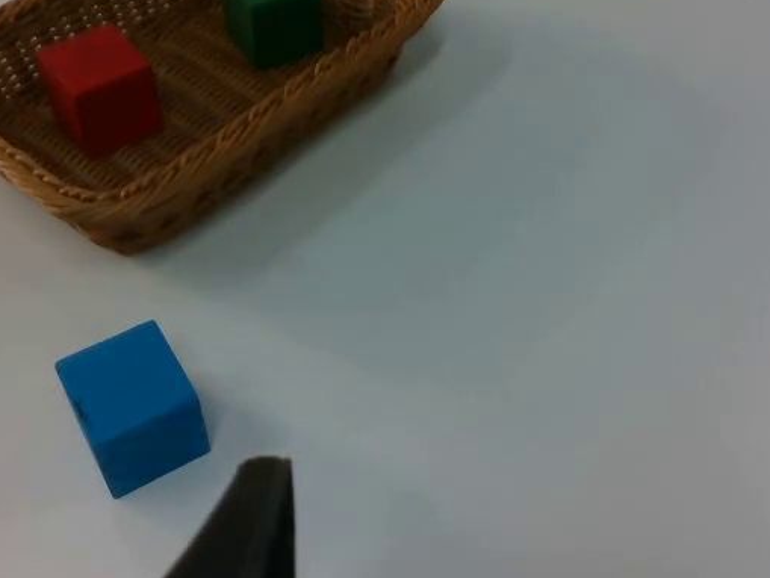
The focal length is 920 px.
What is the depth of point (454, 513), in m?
0.414
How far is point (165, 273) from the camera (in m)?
0.508
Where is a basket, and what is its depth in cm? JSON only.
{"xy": [8, 108], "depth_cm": 57.4}
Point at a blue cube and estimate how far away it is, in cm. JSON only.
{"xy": [129, 389], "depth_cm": 40.3}
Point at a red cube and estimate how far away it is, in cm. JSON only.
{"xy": [99, 79], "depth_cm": 51.8}
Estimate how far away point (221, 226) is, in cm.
52.9
